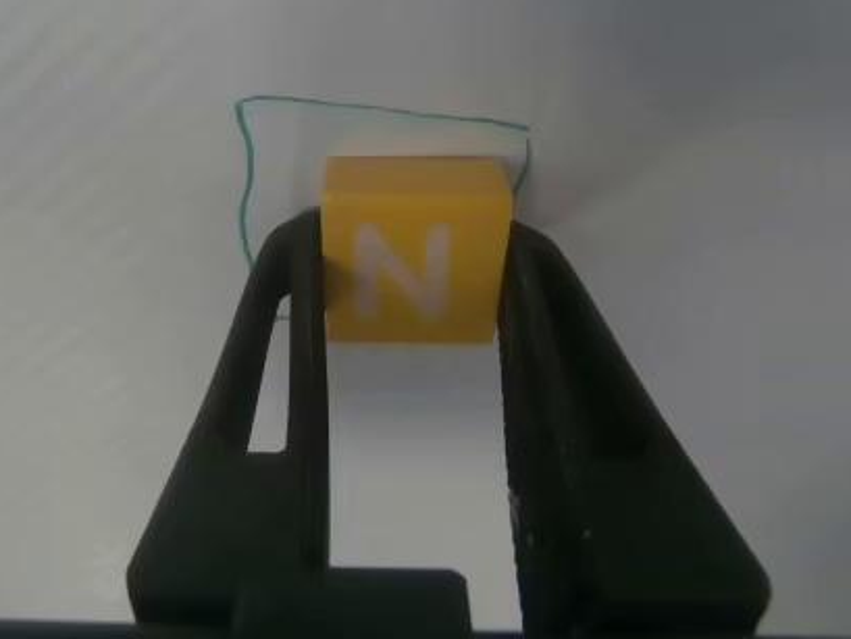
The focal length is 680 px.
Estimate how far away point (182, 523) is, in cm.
7.2
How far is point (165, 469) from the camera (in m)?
0.16
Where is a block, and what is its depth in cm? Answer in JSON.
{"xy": [417, 211], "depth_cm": 10.6}
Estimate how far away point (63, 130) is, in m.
0.11
